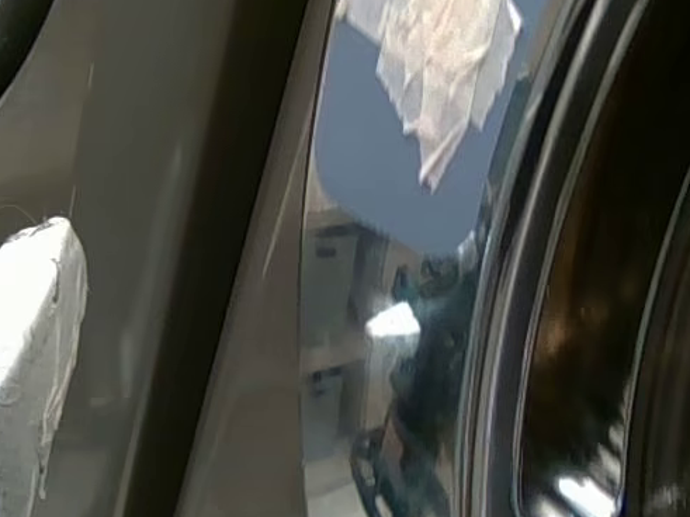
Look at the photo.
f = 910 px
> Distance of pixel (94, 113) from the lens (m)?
~0.351 m
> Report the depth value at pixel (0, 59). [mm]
~389 mm
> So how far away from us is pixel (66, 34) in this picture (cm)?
~34.6 cm
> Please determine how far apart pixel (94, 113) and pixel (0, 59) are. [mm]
~69 mm
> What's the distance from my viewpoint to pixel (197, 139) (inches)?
~13.6 in
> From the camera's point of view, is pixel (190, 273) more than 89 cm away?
no
